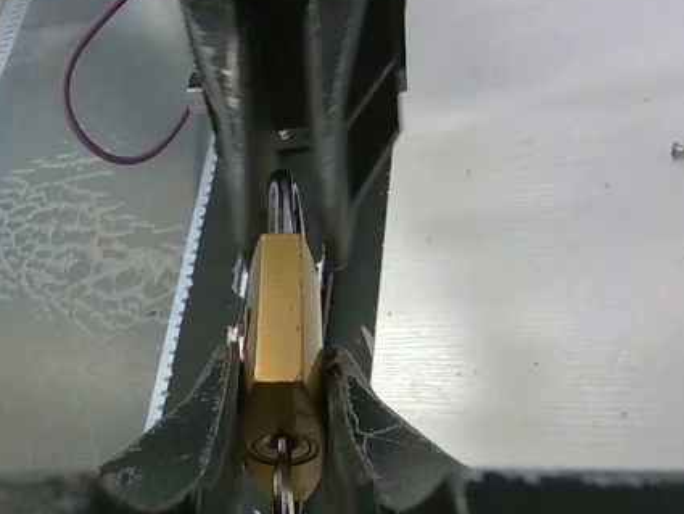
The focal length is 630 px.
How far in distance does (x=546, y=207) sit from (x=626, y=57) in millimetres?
128

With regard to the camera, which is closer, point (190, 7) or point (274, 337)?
point (274, 337)

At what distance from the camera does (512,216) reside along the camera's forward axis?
1.437 feet

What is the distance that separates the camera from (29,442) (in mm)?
490

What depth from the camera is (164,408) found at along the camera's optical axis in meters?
0.46

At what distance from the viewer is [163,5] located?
68.6 centimetres

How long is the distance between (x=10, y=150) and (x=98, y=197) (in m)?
0.17

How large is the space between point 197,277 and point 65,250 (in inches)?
6.25

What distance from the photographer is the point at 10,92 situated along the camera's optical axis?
0.72 meters

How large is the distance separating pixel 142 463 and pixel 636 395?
0.35 m

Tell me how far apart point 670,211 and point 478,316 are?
13.2cm

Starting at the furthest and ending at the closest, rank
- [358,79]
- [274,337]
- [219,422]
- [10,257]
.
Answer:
[10,257]
[358,79]
[274,337]
[219,422]

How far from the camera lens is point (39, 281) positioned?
0.57 m

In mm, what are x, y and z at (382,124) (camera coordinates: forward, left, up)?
(213, -13, 44)

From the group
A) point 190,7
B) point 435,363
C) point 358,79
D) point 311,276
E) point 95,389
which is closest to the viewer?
point 311,276

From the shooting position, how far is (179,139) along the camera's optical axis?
58.3 centimetres

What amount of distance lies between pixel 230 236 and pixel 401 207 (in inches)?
5.54

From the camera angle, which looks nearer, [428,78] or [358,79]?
[358,79]

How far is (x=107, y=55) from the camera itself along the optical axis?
685mm

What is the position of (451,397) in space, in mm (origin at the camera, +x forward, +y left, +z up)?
(397, -68, -88)

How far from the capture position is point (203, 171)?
1.816 ft

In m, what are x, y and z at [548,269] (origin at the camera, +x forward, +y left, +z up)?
(0.412, -0.131, -0.009)

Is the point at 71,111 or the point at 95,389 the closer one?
the point at 95,389
